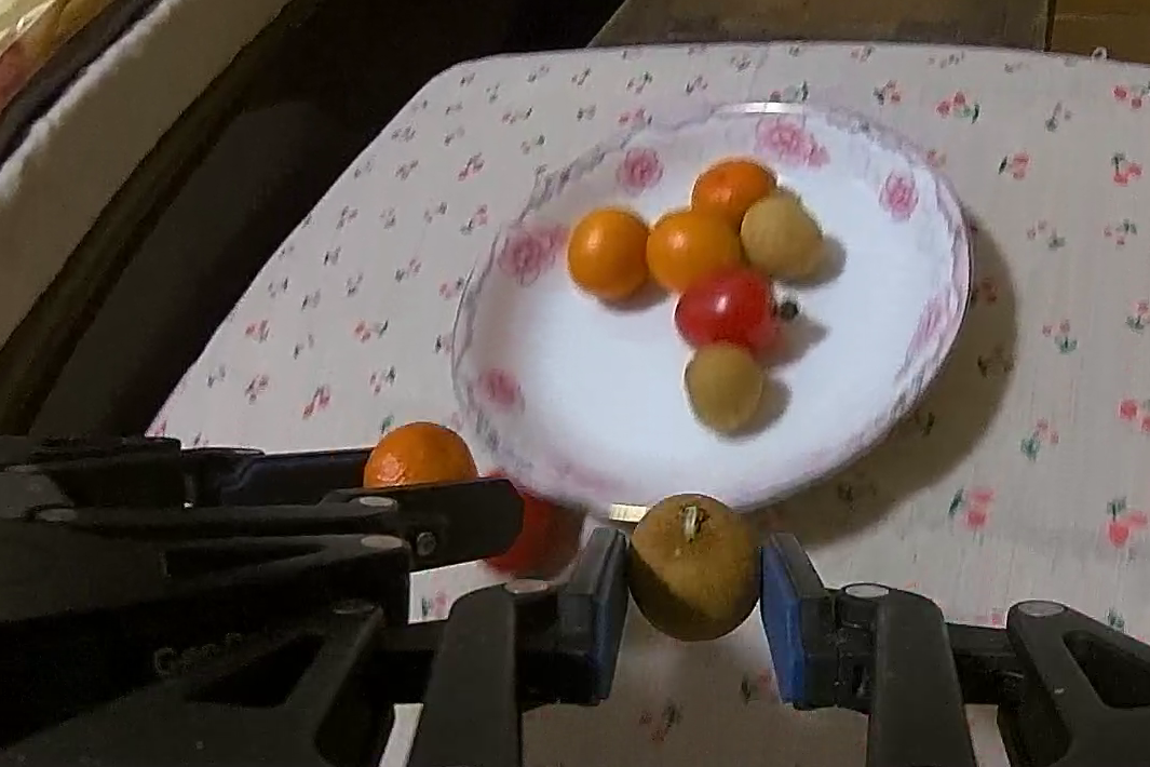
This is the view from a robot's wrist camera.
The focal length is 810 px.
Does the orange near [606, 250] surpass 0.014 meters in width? yes
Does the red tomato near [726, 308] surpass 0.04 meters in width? no
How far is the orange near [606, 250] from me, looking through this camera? 0.301 meters
